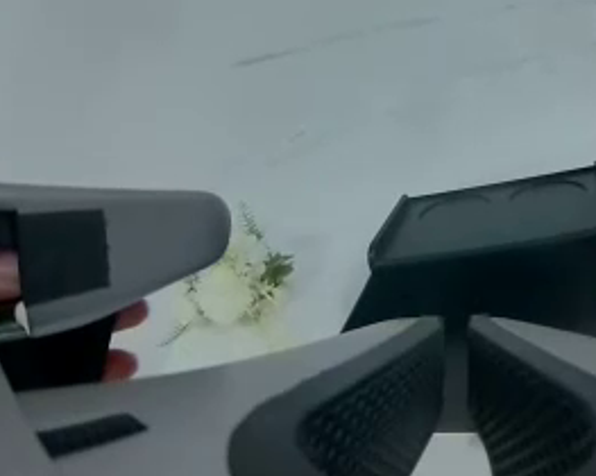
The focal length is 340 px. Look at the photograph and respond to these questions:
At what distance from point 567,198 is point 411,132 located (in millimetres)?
307

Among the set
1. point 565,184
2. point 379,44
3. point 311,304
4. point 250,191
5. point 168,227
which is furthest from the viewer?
point 250,191

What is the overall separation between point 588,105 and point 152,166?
798mm

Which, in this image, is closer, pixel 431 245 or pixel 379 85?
pixel 431 245

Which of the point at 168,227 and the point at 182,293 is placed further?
the point at 182,293

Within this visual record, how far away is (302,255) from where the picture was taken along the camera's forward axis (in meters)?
0.535

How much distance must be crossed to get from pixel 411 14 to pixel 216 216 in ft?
1.617

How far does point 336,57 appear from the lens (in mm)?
476

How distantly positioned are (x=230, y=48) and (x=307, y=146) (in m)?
0.184

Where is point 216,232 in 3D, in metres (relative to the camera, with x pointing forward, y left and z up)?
(0.135, 0.030, 0.002)

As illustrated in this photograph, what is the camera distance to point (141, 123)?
1.712ft

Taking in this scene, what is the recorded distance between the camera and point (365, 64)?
18.76 inches

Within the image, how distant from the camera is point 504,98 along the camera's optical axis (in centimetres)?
48.2

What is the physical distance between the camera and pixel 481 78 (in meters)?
0.472

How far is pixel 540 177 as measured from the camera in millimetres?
295

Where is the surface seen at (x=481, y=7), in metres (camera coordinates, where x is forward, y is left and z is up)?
(0.427, -0.278, 0.382)

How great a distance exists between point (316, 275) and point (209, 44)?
358 millimetres

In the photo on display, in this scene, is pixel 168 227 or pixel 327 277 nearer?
pixel 168 227

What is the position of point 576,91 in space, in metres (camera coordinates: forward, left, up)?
(0.465, -0.520, 0.271)

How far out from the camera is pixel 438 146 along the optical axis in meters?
0.519

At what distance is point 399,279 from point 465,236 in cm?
6.8

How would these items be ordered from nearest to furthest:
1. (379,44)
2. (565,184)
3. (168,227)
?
(168,227) < (565,184) < (379,44)

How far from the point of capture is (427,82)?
18.95 inches
